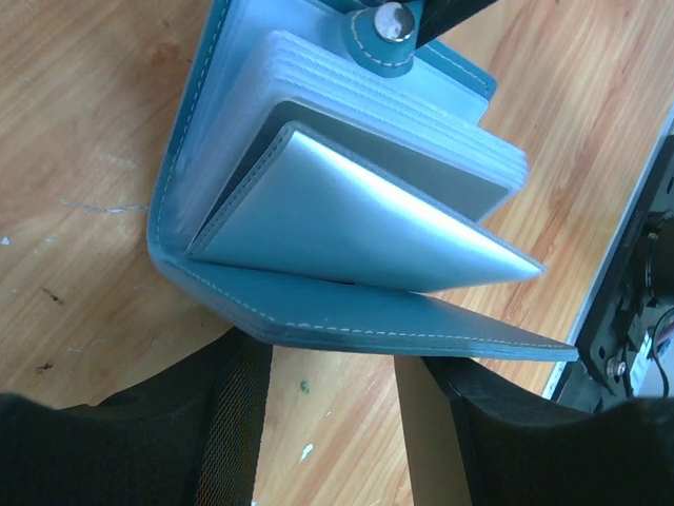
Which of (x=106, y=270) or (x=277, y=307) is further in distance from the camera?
(x=106, y=270)

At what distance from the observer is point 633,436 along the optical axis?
3.4 centimetres

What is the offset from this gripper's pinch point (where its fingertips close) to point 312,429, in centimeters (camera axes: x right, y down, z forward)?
(-0.8, 4.6, 2.1)

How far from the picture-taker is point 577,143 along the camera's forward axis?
26.7 centimetres

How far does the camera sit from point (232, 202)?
0.105 meters

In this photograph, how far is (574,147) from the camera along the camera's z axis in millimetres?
265

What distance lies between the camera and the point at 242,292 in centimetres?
9.1

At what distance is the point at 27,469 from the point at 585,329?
0.319 meters

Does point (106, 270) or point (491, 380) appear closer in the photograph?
point (491, 380)

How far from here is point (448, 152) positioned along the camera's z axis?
0.391 feet

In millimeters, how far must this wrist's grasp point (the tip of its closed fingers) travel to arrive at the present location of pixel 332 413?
49

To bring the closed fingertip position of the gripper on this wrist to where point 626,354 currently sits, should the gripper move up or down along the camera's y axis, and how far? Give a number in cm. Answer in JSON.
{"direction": "down", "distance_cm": 5.1}

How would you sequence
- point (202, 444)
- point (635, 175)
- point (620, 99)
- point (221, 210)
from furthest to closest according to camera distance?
point (635, 175) → point (620, 99) → point (221, 210) → point (202, 444)

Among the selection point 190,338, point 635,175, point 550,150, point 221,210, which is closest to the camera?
point 221,210

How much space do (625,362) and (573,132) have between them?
0.167 meters

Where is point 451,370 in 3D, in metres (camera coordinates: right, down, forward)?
(0.023, 0.024, 0.092)

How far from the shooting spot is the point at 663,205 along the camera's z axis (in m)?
0.332

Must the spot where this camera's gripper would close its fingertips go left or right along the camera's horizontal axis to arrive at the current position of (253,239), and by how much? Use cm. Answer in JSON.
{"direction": "left", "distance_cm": 2.0}

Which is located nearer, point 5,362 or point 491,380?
point 491,380

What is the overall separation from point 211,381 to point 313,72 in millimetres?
65

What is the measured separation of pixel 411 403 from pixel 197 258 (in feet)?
0.212

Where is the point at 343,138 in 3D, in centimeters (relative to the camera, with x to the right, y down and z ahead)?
(0.2, -2.6, 10.4)

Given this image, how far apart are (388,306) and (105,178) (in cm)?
8.2

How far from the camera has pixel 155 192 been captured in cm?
12.2

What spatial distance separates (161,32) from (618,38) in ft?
0.941

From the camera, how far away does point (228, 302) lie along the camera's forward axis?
8.5 centimetres

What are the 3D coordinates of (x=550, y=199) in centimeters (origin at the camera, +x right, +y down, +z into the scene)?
(12.0, -3.0, 25.5)
